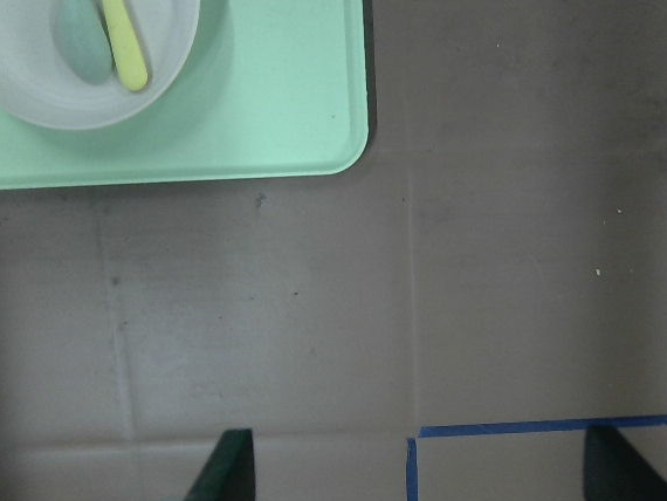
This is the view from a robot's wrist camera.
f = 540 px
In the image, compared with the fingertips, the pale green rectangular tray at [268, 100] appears higher.
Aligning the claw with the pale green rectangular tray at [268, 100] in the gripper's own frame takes 3.9 inches to the left and 5.8 inches up.
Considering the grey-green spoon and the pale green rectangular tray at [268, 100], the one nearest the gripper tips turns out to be the pale green rectangular tray.
